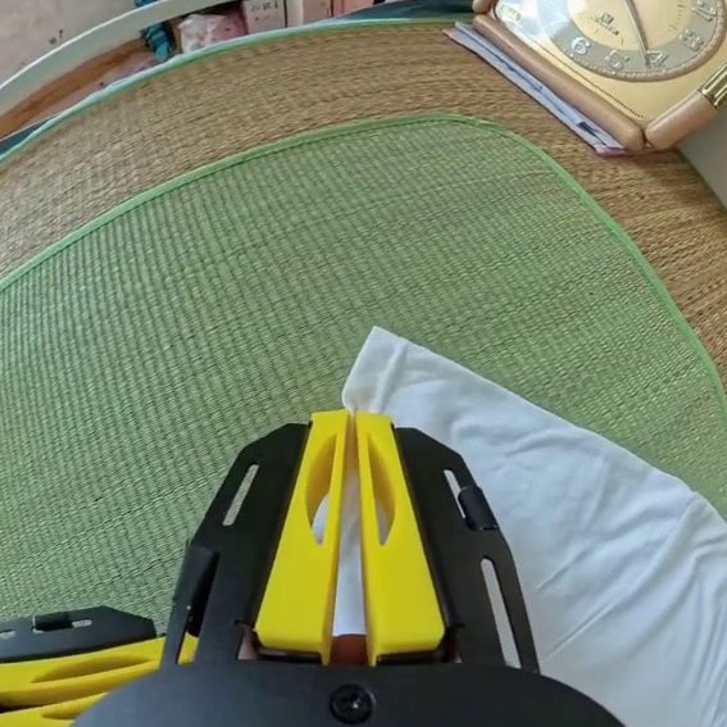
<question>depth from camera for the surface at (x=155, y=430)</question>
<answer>180 mm.</answer>
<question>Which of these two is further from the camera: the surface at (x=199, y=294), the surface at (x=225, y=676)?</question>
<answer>The surface at (x=199, y=294).</answer>
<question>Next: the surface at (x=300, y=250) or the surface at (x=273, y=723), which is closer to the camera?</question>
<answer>The surface at (x=273, y=723).</answer>
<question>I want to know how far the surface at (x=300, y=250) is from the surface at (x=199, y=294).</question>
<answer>71 mm.</answer>
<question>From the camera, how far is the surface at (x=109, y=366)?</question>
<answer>194 mm.</answer>
